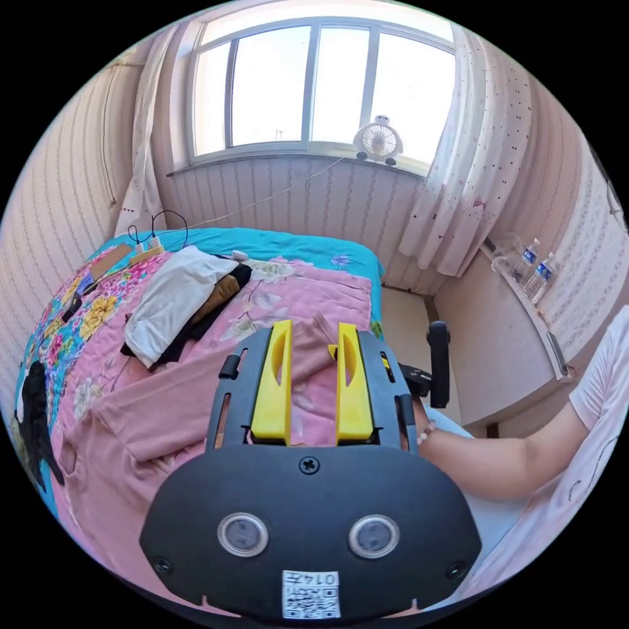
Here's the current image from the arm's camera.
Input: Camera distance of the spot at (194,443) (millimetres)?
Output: 253
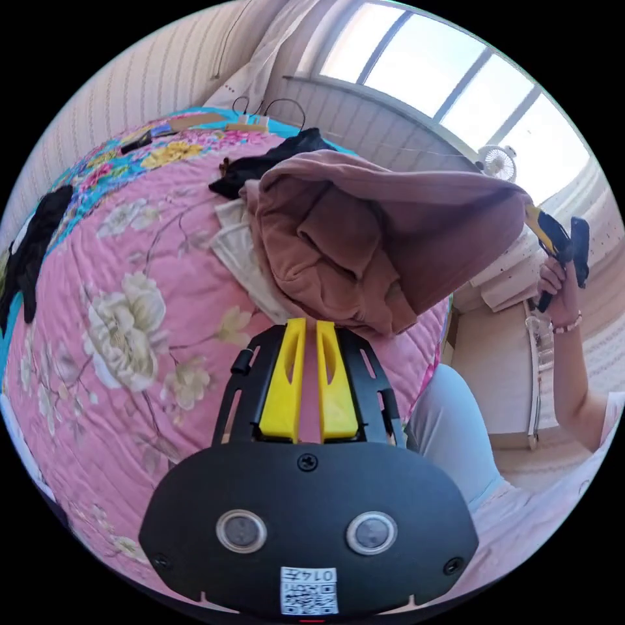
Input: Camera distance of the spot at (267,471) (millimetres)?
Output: 43
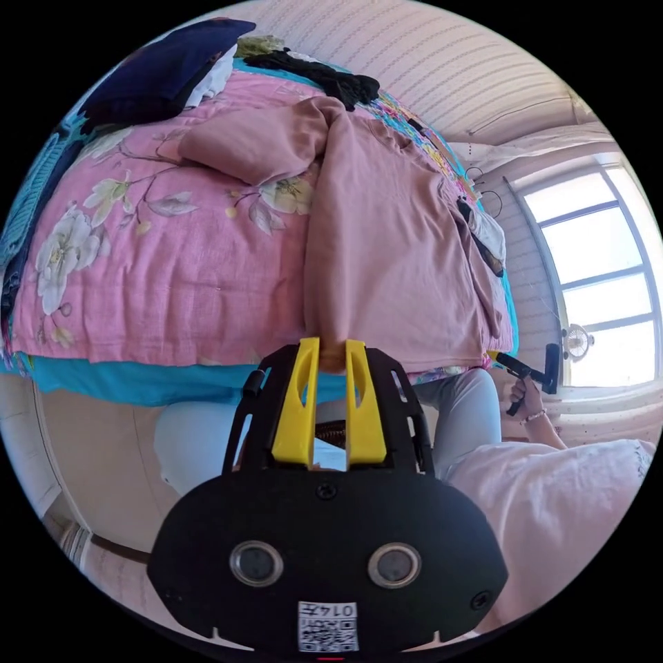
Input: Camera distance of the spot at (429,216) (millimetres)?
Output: 415
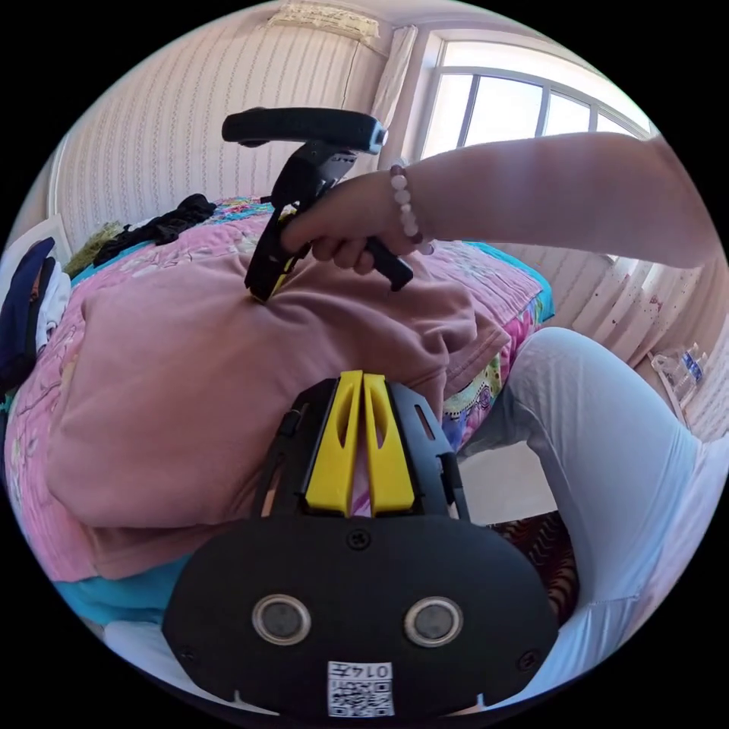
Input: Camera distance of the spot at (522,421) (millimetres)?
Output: 324
